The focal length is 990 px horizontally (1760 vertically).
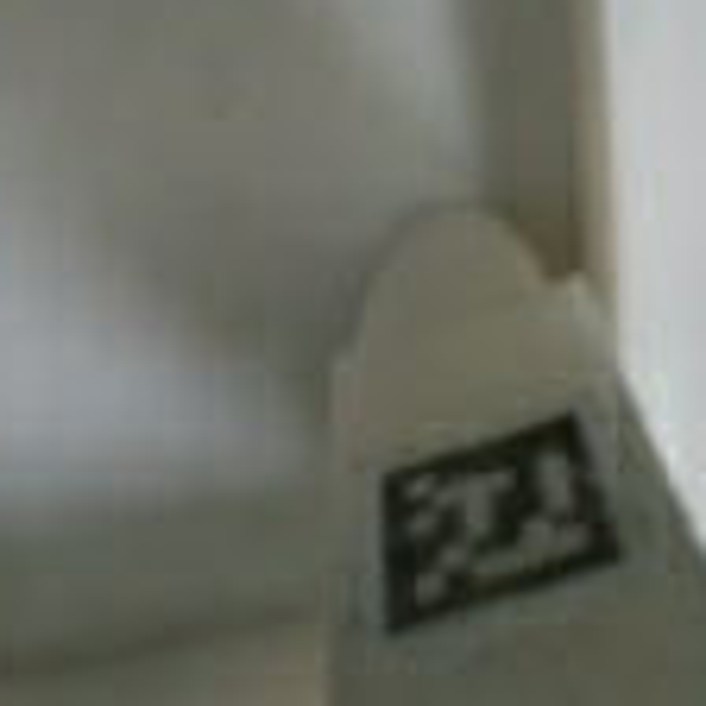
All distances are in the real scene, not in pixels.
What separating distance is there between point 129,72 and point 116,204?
1.1 centimetres

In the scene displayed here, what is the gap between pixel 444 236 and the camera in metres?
0.138

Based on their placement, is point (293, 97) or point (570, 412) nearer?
point (570, 412)

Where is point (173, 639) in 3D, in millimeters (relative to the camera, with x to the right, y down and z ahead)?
(-26, 24, 152)

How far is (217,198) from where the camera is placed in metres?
0.142

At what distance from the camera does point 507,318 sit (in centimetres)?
12.7

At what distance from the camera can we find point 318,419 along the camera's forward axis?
14.7 centimetres

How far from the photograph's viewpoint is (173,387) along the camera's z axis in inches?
5.79

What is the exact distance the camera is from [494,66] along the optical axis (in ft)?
0.450

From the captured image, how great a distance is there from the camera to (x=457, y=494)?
102 millimetres

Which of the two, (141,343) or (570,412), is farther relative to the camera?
(141,343)

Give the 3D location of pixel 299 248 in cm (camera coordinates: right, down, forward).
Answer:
(-0.7, -0.8, 14.3)

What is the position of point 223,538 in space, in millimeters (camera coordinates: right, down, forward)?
(-19, 16, 151)

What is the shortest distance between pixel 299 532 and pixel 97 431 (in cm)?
3.0

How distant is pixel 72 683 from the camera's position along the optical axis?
0.490 ft

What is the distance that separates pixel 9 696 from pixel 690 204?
103 millimetres

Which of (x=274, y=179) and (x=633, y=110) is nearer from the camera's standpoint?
(x=633, y=110)

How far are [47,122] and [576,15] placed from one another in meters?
0.072

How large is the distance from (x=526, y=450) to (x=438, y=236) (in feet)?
0.125

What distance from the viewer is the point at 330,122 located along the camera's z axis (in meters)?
0.140
